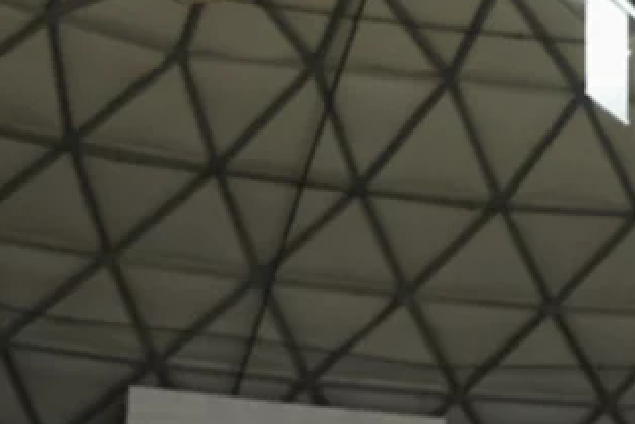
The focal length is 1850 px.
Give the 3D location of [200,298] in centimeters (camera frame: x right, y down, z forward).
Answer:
(-144, 107, 2308)

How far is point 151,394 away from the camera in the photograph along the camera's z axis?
22.6 meters

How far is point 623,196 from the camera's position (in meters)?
22.5

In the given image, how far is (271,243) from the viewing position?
75.0 feet

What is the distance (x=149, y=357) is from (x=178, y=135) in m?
3.08

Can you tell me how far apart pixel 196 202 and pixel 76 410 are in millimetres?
3149

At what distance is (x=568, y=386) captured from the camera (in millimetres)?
23715

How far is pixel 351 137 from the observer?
72.5 feet

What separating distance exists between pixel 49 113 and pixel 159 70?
1.35 metres

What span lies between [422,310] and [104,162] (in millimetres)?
4423

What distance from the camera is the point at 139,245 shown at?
2270 centimetres

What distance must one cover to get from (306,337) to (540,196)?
139 inches

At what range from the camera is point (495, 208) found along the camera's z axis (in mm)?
22671

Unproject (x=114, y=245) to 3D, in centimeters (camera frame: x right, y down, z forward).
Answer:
(-244, 41, 2264)

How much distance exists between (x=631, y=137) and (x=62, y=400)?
776 centimetres

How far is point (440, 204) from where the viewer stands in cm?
2265

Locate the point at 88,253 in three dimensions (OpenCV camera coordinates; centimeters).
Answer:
(-275, 51, 2262)

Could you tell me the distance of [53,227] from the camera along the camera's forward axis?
73.2 ft
